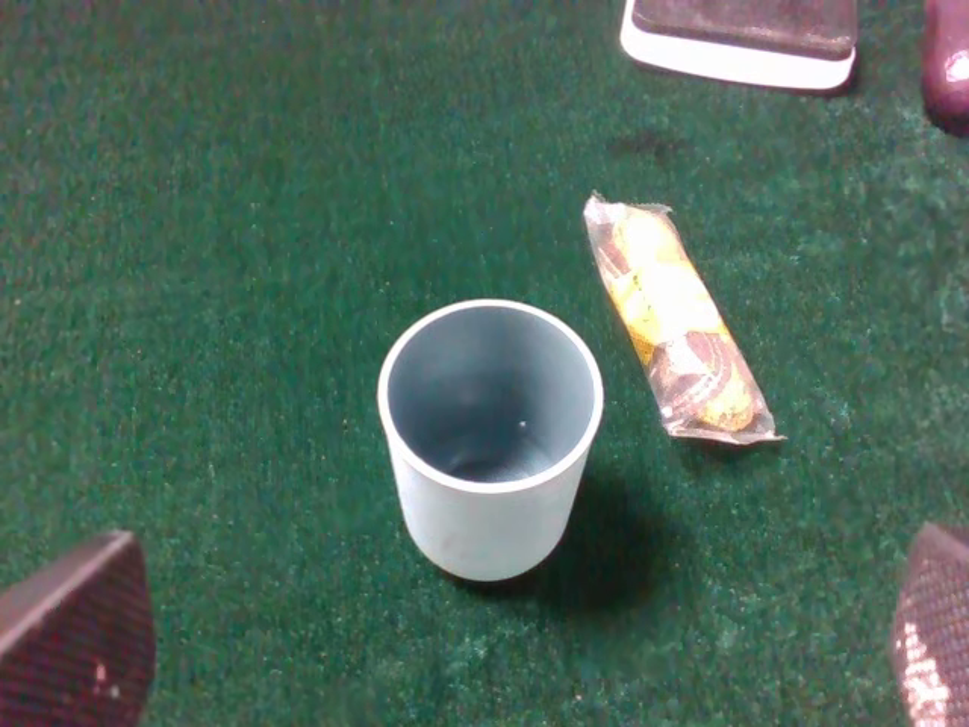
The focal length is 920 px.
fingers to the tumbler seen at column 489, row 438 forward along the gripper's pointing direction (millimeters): 238
